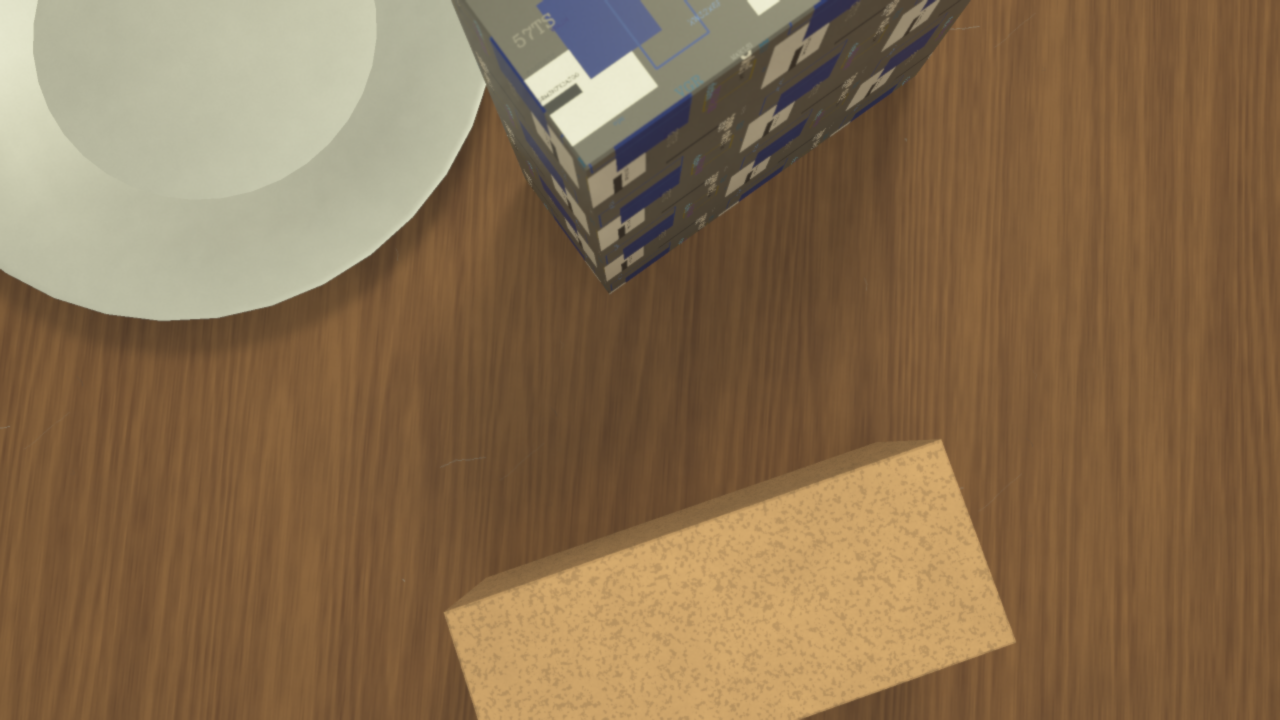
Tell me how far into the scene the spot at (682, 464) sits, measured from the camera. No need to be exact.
The depth is 17 inches.
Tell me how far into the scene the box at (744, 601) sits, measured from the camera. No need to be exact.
The depth is 13 inches.
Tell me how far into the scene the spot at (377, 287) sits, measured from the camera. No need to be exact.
The depth is 18 inches.
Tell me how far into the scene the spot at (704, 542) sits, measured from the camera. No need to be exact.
The depth is 14 inches.
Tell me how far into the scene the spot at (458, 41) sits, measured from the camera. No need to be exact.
The depth is 17 inches.
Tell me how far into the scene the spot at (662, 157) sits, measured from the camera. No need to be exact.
The depth is 11 inches.
